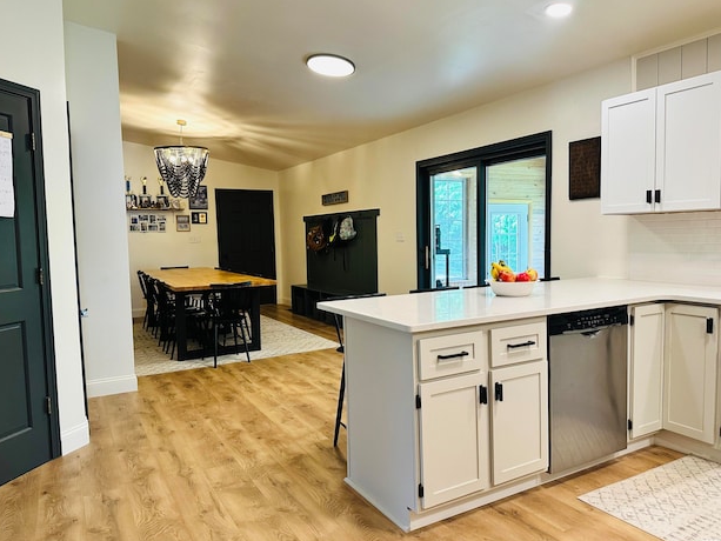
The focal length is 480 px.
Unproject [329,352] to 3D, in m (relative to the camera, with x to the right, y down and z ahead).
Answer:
(-0.34, 0.90, 5.32)

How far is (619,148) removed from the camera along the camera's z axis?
320 cm

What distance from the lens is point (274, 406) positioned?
12.1ft

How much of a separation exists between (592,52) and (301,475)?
337 centimetres

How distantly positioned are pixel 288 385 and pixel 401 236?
8.26 ft

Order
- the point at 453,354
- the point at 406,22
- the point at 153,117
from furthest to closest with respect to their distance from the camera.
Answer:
the point at 153,117
the point at 406,22
the point at 453,354

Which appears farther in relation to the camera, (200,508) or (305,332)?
(305,332)

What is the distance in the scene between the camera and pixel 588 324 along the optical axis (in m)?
2.46

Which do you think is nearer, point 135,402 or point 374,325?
point 374,325

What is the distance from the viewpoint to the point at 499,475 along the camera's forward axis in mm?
2209

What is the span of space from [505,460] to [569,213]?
2393 millimetres

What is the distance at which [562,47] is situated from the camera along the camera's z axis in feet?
11.0

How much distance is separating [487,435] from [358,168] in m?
5.12

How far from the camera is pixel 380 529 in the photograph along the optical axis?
2.09 meters

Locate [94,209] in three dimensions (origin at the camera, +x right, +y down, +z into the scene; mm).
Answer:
(-2167, -493, 3959)

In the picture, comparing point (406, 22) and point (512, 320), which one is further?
point (406, 22)

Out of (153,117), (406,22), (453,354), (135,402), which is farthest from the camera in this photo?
(153,117)

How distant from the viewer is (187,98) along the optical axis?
5.30m

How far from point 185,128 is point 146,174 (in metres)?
1.68

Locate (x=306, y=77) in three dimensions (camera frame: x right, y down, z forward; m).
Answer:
(-0.48, -1.72, 4.32)

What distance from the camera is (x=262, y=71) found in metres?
4.26

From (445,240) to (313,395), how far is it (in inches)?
95.9

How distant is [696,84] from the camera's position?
2.77 m
